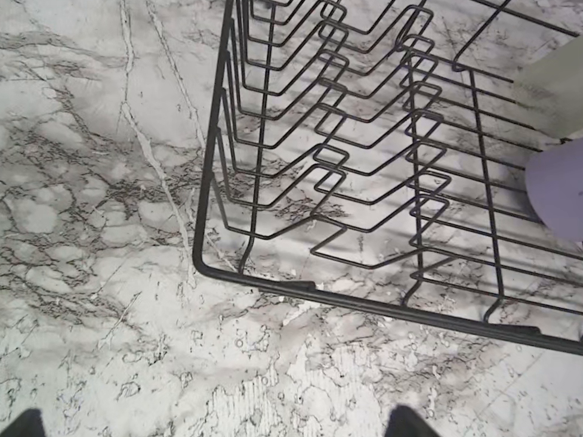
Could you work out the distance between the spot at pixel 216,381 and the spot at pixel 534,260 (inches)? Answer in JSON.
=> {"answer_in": 13}
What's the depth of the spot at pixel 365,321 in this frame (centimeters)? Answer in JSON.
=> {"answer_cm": 35}
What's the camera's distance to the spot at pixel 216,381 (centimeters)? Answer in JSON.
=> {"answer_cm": 29}
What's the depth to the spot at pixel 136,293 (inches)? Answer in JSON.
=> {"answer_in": 11}
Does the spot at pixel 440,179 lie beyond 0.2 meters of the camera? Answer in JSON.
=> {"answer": true}
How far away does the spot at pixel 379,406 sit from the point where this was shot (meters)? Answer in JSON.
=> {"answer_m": 0.33}
